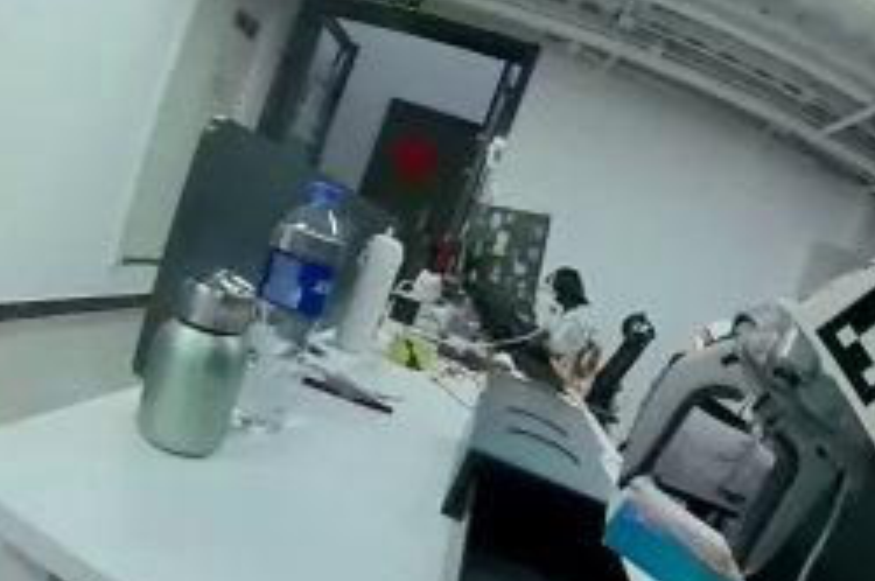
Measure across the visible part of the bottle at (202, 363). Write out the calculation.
True span ≈ 7.3 cm
Edges: (148, 353), (244, 372)
Span in pixels = √((244 - 148)² + (372 - 353)²) = 98 px
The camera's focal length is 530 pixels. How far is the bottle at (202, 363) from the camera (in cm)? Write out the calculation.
Depth = focal length · true span / span in pixels = 530 · 7.3 / 98 = 39.5 cm
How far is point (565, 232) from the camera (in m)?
3.474
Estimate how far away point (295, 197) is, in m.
0.500
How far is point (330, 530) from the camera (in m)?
0.370
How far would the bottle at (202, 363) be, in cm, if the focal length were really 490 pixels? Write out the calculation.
Depth = focal length · true span / span in pixels = 490 · 7.3 / 98 = 36.5 cm
